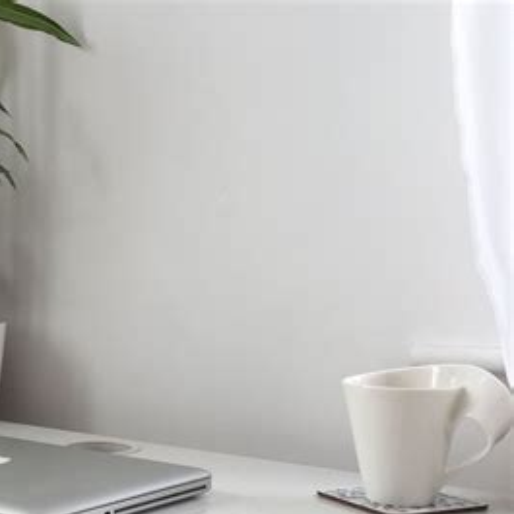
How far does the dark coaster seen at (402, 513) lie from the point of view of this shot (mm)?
Its depth is about 1277mm.
